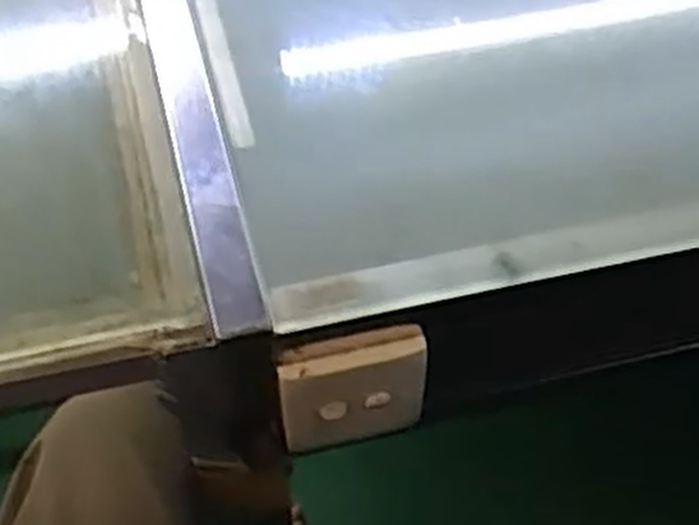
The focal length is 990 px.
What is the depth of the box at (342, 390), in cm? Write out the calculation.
Opposite edges: (280, 404), (427, 374)
Real span ≈ 9.0 cm
Span in pixels = √((427 - 280)² + (404 - 374)²) = 150 px
Distance = focal length × real span / span in pixels = 990 × 9.0 / 150 = 59.4 cm
